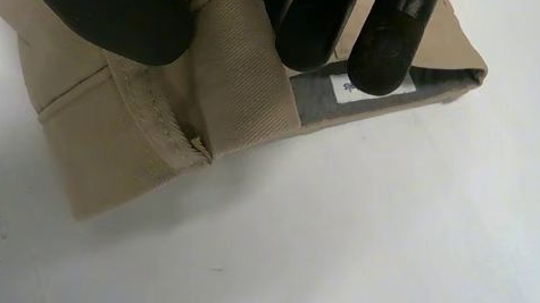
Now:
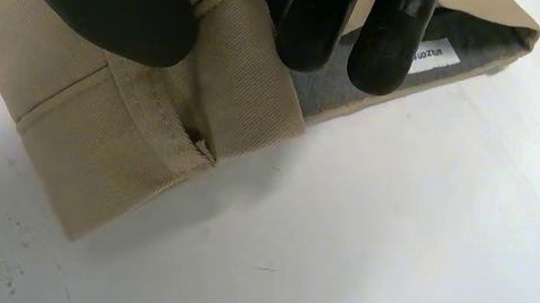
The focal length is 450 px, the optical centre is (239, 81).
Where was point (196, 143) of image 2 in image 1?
moved
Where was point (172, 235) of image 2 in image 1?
[137, 234]
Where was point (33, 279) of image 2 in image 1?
[9, 268]
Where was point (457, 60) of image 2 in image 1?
[414, 89]
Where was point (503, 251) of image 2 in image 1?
[439, 264]
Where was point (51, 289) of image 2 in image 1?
[25, 278]
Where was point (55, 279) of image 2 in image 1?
[29, 269]
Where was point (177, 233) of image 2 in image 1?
[143, 232]
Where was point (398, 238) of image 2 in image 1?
[344, 248]
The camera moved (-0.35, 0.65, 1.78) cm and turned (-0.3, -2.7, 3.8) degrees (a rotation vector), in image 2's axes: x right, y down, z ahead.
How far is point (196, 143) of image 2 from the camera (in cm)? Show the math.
In image 1: it moved, so can't triangulate
Estimated depth ≈ 12.0 cm
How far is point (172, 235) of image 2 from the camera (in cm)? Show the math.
In image 1: (137, 234)
Lens distortion: small
Corrected for the turn = (137, 234) rotated by (0.3, 2.7, -3.8) degrees = (169, 236)
Parallax in x = 169 − 172 = -3 px, too small to triangulate
Estimated depth ≈ 14.9 cm
